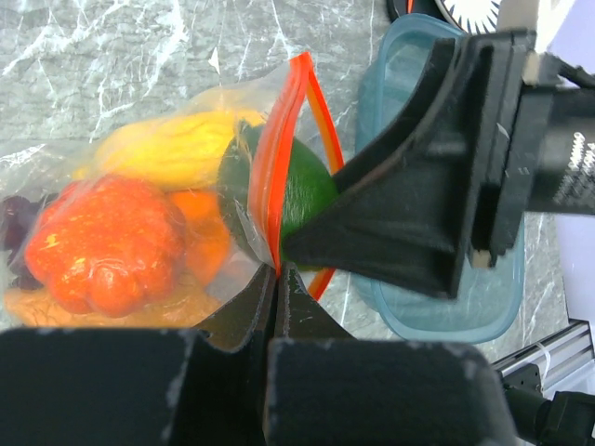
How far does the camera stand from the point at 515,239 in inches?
5.76

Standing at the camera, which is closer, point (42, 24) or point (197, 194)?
point (197, 194)

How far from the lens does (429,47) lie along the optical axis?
1.589 ft

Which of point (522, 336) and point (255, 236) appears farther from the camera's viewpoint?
point (522, 336)

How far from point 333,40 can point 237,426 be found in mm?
459

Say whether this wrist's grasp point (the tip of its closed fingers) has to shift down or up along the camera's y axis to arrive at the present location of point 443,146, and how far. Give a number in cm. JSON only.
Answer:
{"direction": "up", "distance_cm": 4.7}

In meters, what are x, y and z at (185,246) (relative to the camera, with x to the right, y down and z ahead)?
(-0.068, 0.013, 0.222)

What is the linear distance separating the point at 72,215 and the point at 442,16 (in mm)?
563

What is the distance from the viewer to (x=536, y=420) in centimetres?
46.2

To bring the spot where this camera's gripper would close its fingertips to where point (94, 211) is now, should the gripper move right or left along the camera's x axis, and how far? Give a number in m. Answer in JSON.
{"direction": "left", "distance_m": 0.104}

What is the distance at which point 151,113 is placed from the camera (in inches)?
13.05

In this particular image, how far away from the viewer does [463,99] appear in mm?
126

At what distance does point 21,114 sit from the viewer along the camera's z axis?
0.935 ft

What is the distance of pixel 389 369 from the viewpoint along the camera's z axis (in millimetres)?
31

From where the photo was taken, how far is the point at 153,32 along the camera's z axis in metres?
0.34

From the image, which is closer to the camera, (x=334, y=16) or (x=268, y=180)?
(x=268, y=180)

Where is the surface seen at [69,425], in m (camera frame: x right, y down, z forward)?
(-0.018, 0.016, 0.029)

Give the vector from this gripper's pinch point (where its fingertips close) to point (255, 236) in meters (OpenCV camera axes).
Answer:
(-0.012, -0.013, 0.011)

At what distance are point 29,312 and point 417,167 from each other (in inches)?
8.83

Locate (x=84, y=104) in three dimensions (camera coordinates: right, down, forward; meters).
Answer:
(-0.180, -0.103, 0.306)

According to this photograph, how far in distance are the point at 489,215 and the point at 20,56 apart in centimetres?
35.5

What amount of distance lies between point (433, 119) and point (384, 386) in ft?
0.39

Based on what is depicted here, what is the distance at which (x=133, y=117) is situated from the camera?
32.4 cm

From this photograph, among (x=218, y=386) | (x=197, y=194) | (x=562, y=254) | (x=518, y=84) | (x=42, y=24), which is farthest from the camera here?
(x=562, y=254)

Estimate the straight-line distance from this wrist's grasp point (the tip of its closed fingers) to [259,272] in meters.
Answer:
0.02

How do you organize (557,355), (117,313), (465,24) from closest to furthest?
(117,313) < (465,24) < (557,355)

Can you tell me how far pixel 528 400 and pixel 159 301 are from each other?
519mm
